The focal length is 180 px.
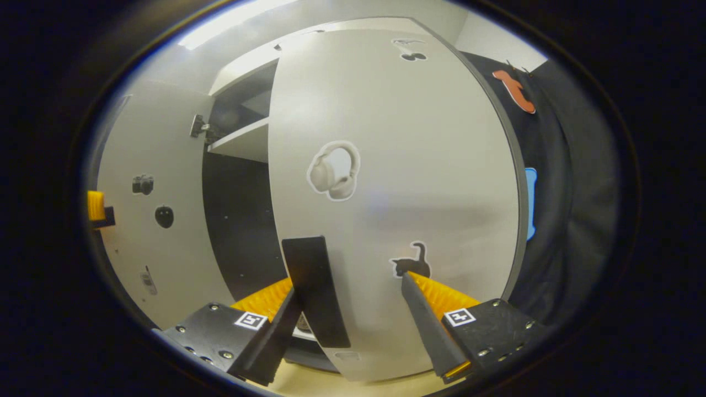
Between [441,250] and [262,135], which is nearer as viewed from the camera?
[441,250]

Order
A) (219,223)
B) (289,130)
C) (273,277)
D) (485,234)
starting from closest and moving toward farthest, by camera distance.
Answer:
(485,234)
(289,130)
(219,223)
(273,277)

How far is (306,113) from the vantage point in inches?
6.38

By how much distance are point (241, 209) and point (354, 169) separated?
0.357 metres

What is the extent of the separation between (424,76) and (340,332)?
316 millimetres

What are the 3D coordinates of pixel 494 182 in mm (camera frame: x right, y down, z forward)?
(140, -23, 136)

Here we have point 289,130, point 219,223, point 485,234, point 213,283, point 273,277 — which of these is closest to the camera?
point 485,234

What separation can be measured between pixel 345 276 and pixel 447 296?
0.094m

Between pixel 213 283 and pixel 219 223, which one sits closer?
pixel 213 283

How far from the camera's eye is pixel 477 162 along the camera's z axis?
0.138m

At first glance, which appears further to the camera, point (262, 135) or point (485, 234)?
point (262, 135)

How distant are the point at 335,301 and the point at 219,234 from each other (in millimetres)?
314

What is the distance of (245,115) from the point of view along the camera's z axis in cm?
37.2

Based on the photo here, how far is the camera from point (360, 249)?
0.500 ft

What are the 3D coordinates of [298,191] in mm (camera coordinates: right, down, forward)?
(-52, -12, 160)

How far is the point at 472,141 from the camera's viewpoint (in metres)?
0.139

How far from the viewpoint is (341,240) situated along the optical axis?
0.507ft

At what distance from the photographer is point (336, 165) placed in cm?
15.6

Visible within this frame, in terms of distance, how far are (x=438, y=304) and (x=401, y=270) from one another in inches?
2.37

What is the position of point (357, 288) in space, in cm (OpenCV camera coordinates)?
(0.3, 9.3, 15.2)

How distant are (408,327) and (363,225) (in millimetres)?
144

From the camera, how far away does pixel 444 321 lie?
0.066m

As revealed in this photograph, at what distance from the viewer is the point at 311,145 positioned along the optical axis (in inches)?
6.28
